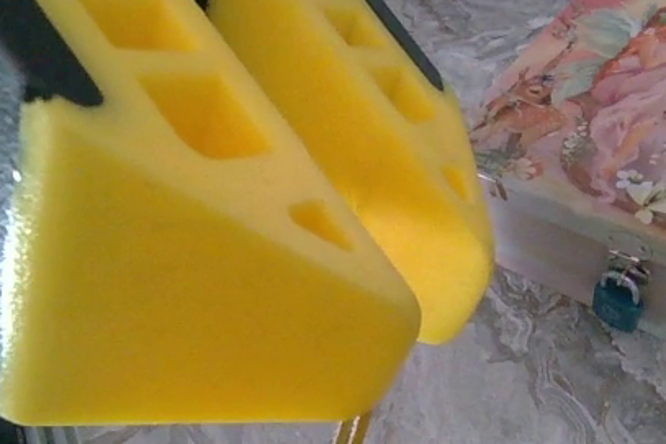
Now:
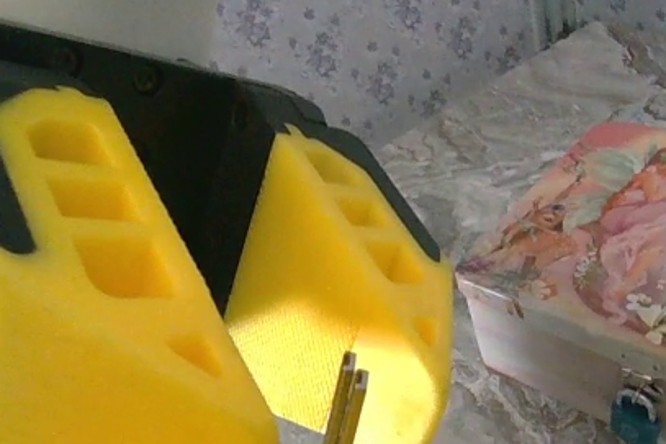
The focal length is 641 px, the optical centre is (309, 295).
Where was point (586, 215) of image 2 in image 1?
[576, 86]
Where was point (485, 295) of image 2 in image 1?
hidden
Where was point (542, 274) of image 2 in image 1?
[527, 152]
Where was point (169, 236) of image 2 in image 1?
moved
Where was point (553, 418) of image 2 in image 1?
[536, 303]
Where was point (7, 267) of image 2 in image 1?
moved
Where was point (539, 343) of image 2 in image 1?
[522, 226]
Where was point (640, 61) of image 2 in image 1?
out of view
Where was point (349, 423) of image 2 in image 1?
moved
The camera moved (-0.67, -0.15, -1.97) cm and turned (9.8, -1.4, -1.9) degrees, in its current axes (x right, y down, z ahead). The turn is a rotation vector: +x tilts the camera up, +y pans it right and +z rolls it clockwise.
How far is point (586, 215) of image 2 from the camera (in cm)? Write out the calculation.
Same point in image 1: (576, 86)
Lens distortion: small
With the camera's turn undone = (576, 86) rotated by (-9.8, 1.4, 1.9) degrees = (589, 209)
Parallax in y = 209 - 215 = -6 px, too small to triangulate
Depth by eye ≈ 38.8 cm
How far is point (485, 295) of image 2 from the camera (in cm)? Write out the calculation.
Same point in image 1: hidden, so can't triangulate
Depth by eye ≈ 37.8 cm
